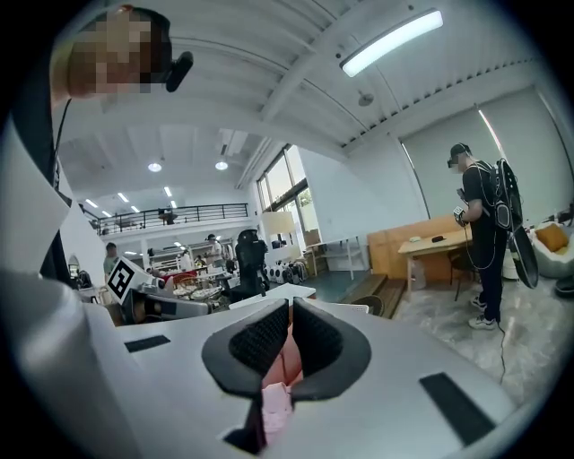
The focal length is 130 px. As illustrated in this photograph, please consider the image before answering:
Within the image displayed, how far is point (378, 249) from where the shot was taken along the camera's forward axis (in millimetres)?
2452

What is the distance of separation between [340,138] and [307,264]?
9.486 feet

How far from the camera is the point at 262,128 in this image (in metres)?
1.543

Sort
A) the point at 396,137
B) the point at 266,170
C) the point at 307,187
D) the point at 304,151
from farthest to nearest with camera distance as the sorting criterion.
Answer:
the point at 266,170
the point at 307,187
the point at 304,151
the point at 396,137

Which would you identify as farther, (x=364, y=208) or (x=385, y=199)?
(x=364, y=208)

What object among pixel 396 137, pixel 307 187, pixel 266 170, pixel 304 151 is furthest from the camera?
pixel 266 170

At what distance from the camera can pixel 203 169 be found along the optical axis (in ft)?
18.839

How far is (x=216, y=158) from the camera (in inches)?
201.93

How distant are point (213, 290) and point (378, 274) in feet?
9.631

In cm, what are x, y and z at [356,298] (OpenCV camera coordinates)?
(94.4, 96.6, 177.6)

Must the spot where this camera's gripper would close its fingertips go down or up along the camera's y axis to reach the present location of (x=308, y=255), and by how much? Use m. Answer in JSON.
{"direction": "down", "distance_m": 0.482}

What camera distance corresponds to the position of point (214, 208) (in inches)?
246.66

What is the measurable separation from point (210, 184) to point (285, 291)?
7065mm

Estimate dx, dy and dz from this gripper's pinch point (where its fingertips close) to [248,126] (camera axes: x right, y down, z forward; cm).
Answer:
(-55.2, -143.0, 134.2)

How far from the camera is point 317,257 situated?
3.308m

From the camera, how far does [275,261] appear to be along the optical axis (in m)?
3.923

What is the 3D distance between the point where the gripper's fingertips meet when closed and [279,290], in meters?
1.280

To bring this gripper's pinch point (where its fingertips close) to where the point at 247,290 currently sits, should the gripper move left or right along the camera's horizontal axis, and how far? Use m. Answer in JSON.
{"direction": "left", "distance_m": 0.531}

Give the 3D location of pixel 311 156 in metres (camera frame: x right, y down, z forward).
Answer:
(0.558, -2.197, 3.556)

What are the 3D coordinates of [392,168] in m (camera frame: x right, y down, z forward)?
(1.926, -1.255, 2.116)

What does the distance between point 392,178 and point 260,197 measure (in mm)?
5973

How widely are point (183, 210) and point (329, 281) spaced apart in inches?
272.42

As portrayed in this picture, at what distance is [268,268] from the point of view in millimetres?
3676

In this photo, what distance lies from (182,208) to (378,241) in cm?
755.1

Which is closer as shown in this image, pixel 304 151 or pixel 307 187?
pixel 304 151

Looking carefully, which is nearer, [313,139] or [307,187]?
[313,139]

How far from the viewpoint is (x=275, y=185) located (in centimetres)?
577.0
